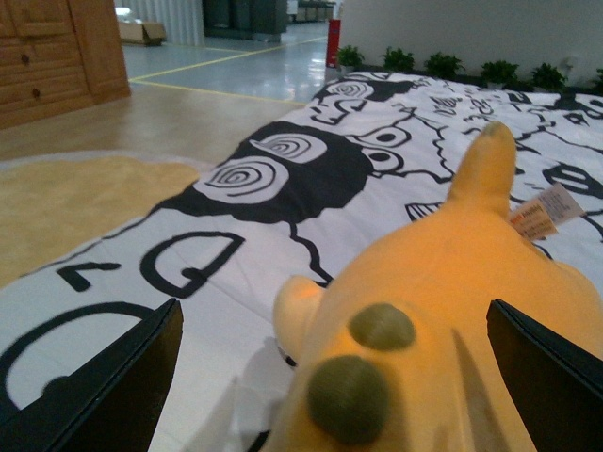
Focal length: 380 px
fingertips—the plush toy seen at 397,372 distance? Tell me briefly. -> It measures 26 mm.
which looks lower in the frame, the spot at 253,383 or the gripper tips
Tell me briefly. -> In the frame, the spot at 253,383 appears lower than the gripper tips.
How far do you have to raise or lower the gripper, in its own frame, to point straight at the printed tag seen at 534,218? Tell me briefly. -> It's 28 mm down.
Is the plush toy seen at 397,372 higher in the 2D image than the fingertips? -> No.
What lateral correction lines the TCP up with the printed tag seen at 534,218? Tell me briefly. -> Should be 121 mm to the right.
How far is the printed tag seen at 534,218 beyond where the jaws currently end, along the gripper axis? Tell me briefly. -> 107 mm or so.
